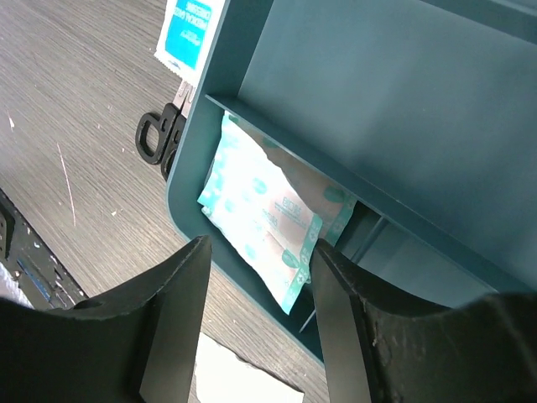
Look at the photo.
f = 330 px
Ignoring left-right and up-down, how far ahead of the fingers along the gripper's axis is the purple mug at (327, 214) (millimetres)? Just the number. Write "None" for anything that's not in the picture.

None

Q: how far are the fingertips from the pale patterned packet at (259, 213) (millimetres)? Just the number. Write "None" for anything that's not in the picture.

24

